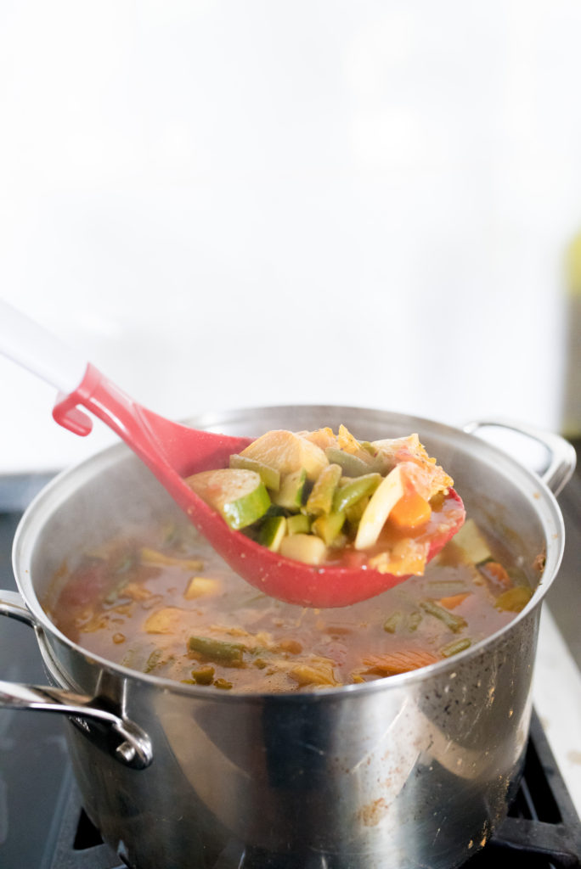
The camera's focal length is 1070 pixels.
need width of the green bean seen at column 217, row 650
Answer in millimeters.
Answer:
10 millimeters
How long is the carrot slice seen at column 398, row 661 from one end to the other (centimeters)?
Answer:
3.3 centimeters
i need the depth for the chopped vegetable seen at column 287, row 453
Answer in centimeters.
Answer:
47.7 centimeters
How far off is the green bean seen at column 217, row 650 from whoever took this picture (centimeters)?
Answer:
49.9 centimeters
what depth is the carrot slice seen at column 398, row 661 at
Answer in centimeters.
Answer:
49.5 centimeters
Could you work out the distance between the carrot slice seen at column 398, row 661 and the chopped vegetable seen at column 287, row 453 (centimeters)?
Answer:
11.1 centimeters
